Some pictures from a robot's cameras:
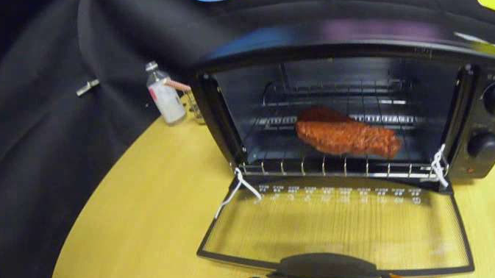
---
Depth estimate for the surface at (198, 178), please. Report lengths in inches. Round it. about 15 inches
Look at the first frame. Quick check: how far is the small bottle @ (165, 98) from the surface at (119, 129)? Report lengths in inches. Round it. about 18 inches
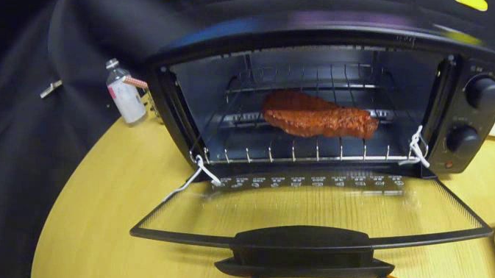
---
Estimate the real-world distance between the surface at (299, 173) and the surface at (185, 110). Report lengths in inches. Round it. about 6 inches
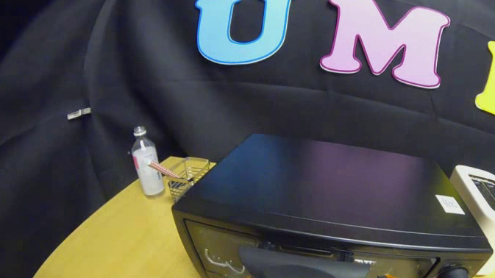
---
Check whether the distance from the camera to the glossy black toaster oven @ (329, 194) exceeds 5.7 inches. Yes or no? yes
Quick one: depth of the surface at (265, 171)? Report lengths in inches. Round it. about 11 inches
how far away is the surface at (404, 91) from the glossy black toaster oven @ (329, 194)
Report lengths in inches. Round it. about 22 inches
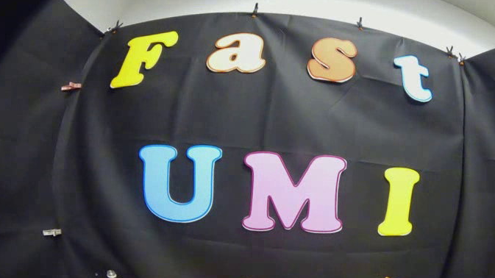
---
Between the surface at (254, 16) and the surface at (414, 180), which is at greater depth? the surface at (254, 16)
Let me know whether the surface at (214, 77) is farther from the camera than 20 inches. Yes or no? yes
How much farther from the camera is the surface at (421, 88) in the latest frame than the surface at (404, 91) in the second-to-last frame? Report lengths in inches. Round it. 11 inches
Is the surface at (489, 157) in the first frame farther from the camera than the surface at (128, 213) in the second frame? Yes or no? no
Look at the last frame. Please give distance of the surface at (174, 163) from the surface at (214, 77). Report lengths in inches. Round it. about 17 inches
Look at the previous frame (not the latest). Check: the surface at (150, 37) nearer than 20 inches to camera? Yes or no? no
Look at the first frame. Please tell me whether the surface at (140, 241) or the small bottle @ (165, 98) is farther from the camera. the small bottle @ (165, 98)
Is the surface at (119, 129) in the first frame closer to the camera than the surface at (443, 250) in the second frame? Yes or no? no
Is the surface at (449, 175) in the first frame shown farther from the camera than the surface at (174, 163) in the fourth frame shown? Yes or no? no
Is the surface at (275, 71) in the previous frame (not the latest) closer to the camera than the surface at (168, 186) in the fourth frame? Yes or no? yes
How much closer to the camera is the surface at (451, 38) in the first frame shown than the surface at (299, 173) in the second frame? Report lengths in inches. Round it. 4 inches
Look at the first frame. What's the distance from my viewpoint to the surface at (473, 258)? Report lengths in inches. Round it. about 5 inches
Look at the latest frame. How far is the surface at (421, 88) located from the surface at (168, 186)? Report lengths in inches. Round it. about 46 inches
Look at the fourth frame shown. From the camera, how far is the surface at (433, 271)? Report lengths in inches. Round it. about 26 inches
